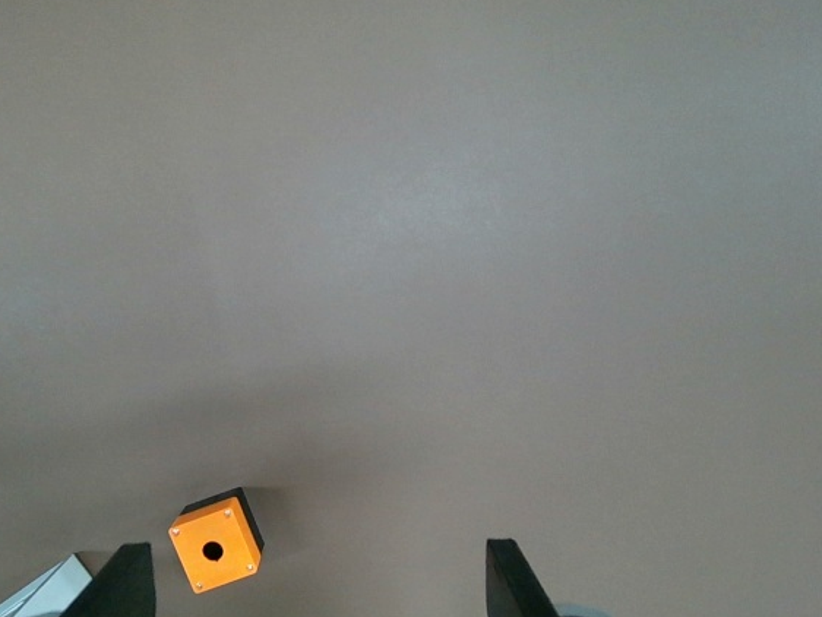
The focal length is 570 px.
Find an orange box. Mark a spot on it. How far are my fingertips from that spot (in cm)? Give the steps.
Where the fingertips would meet: at (320, 548), depth ~ 16.4 cm
Orange box: at (215, 537), depth ~ 59.5 cm
Ahead = object depth - fingertip depth = 59.5 - 16.4 = 43.1 cm
Right of the fingertips ~ -13.9 cm
Down from the fingertips ~ 14.5 cm
Total distance = sqrt(ahead**2 + right**2 + down**2) = sqrt(43.1**2 + (-13.9)**2 + 14.5**2) = 47.6 cm
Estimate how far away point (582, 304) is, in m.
0.63
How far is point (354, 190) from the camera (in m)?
0.61
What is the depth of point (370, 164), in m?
0.61
